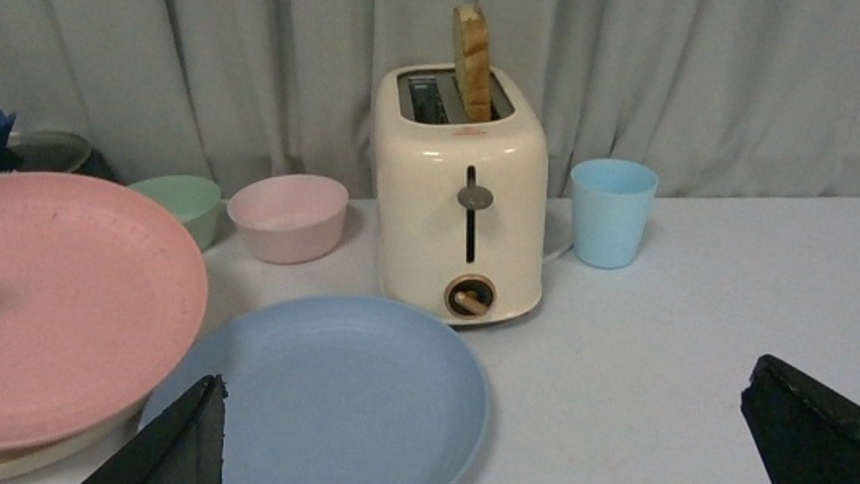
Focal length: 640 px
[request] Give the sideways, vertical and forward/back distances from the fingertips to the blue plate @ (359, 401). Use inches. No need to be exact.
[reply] 2 in left, 10 in down, 10 in forward
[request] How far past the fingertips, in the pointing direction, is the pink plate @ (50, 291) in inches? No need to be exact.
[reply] 12 in
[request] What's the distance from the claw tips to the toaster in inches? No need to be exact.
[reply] 14 in
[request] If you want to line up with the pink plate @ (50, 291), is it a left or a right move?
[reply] left
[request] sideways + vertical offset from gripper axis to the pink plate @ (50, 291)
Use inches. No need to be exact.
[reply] 10 in left, 8 in down
